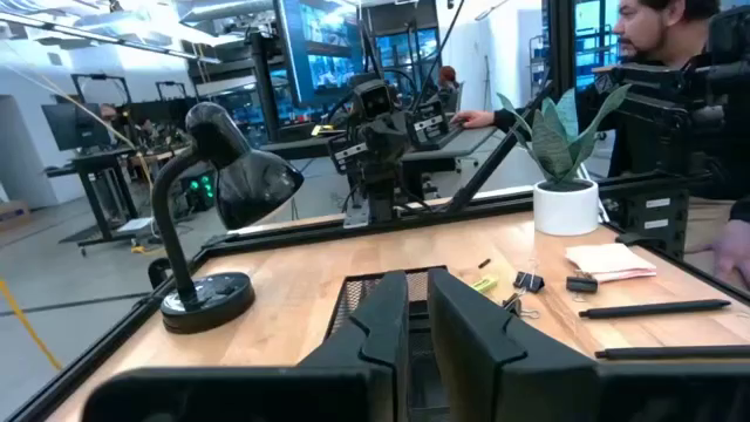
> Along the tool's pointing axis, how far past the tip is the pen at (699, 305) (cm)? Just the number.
23.4
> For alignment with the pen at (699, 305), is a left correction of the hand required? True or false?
False.
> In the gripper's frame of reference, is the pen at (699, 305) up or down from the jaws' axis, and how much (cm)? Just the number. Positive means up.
-16.2
